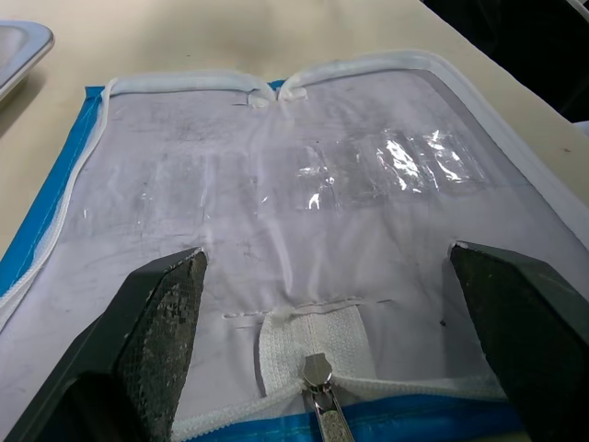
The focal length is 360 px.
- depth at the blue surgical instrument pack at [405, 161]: 0.134m
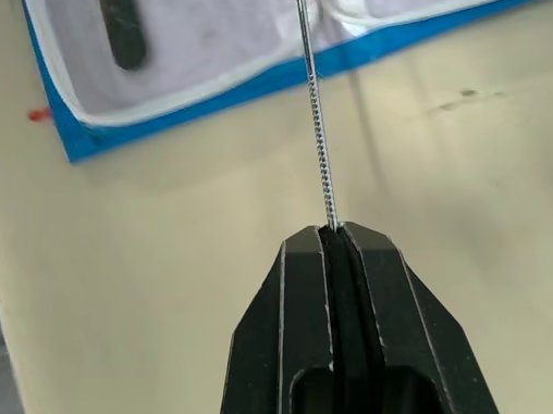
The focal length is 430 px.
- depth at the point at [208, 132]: 0.140m
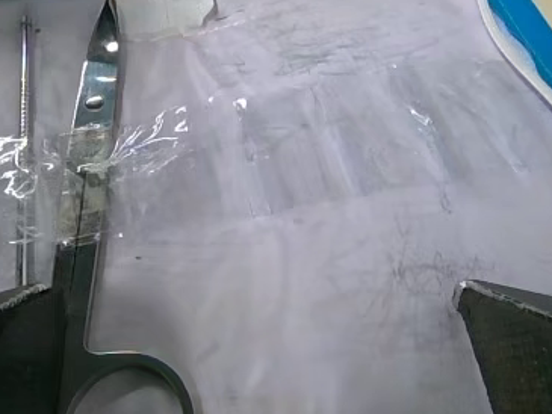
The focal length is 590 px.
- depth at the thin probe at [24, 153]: 0.126m
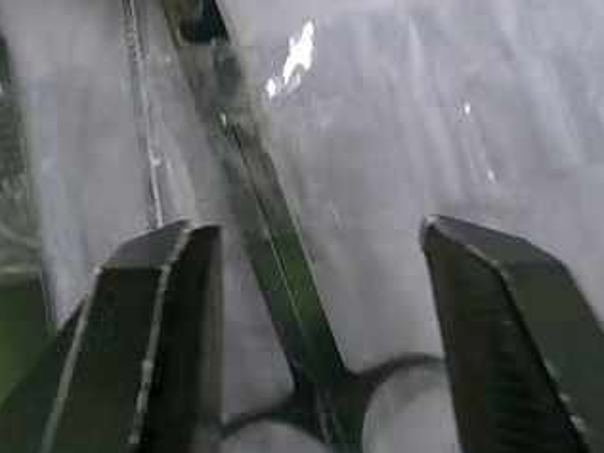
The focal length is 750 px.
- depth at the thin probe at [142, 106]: 0.117m
